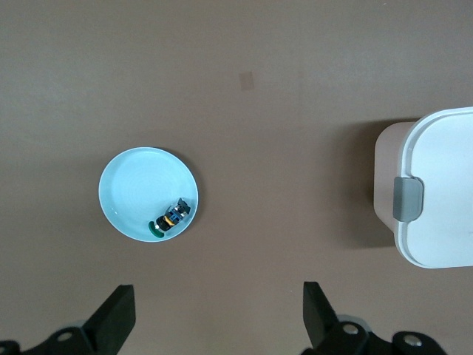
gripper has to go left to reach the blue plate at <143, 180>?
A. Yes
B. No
A
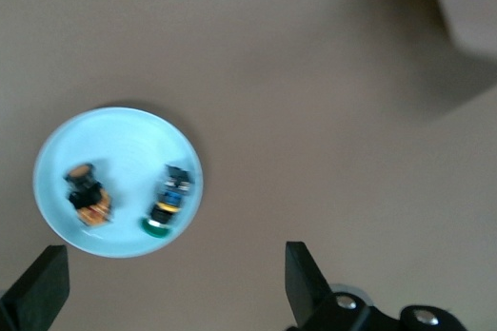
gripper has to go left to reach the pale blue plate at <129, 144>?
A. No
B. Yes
B
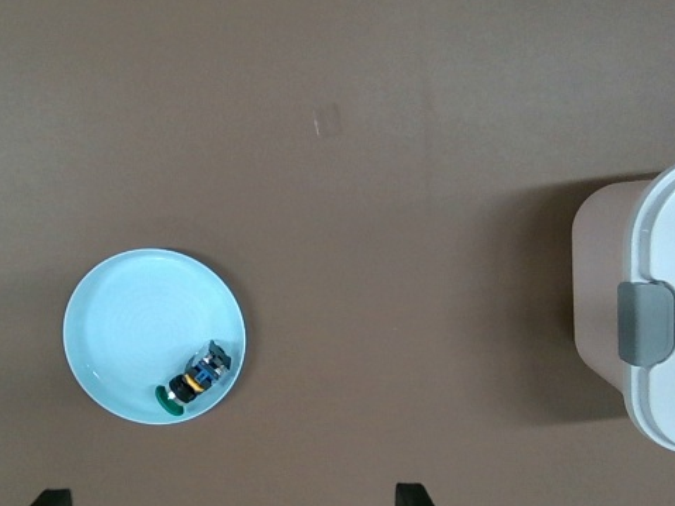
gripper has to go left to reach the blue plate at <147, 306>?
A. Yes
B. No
A
